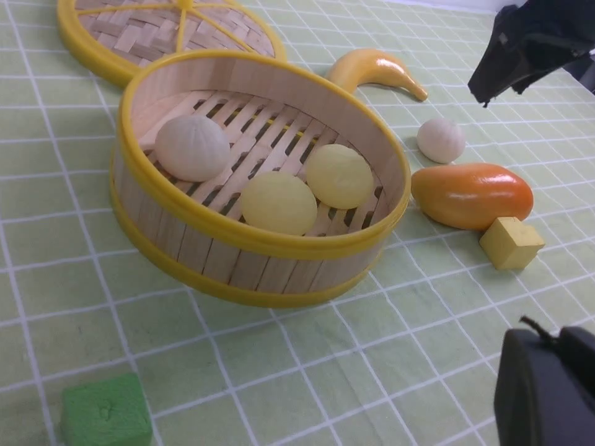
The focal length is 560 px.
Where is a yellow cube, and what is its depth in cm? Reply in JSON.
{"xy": [512, 242], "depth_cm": 49.3}
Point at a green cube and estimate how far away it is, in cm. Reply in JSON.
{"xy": [105, 409], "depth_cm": 26.7}
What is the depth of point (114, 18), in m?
0.52
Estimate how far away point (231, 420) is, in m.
0.32
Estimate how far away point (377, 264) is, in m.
0.46
